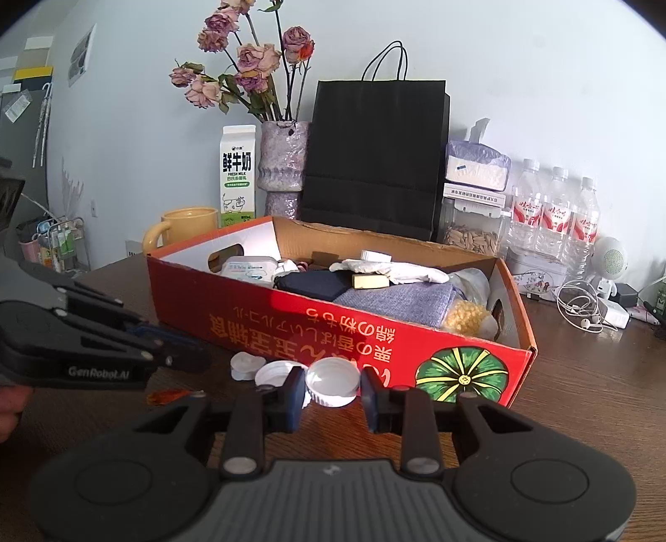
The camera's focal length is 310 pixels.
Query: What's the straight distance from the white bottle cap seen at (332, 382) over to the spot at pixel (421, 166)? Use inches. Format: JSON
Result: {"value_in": 17.0}
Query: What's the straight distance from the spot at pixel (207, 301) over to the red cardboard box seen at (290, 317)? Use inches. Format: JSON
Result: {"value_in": 3.1}
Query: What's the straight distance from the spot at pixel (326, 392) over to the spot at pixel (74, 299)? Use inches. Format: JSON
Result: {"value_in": 6.4}
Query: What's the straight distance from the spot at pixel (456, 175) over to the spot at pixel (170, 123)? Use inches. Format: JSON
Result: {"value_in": 35.7}
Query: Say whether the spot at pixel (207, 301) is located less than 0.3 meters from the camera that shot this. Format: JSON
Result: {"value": true}
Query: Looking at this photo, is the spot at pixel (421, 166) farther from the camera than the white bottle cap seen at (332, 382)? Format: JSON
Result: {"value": true}
